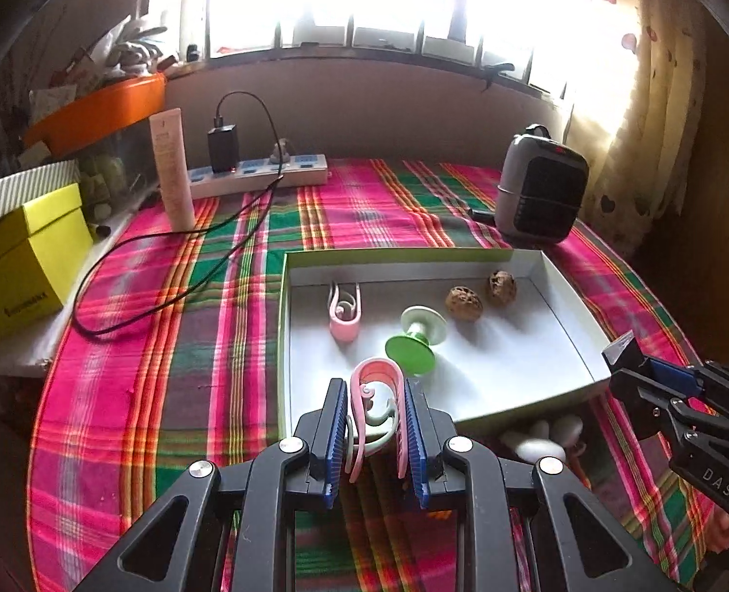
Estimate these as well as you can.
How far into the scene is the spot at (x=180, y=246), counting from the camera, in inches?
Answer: 11.2 in
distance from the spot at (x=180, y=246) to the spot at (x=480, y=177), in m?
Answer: 0.505 m
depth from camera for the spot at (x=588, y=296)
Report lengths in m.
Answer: 0.274 m
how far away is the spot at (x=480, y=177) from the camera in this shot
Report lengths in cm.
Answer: 50.7 cm
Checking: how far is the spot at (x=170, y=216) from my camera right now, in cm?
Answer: 28.8 cm
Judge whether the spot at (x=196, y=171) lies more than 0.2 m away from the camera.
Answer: Yes
